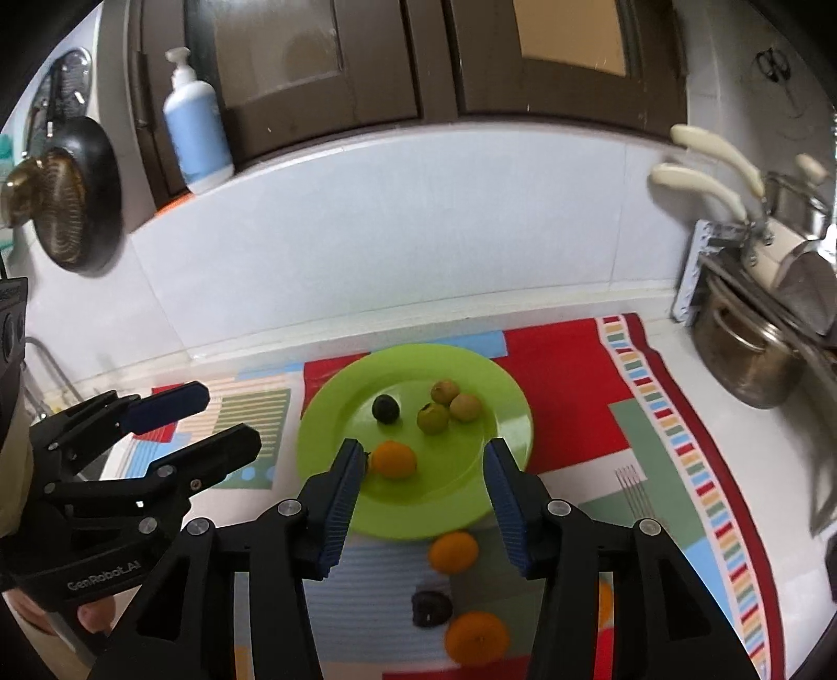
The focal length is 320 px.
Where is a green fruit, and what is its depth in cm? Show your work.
Position in the image: (431, 419)
Edges: (421, 430), (445, 407)
Apparent size = √((445 - 421)² + (430 - 407)²) = 33 px
Physical size ≈ 3.0 cm
Depth = focal length × physical size / apparent size = 320 × 3.0 / 33 = 29.1 cm
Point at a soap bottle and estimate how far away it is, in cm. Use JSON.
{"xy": [193, 152], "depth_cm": 21.6}
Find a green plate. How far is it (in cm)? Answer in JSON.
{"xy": [445, 497], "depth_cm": 24.1}
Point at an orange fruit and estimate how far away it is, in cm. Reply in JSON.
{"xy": [451, 553], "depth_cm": 19.2}
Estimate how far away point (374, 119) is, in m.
0.276
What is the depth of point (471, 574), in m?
0.198
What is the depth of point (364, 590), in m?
0.196
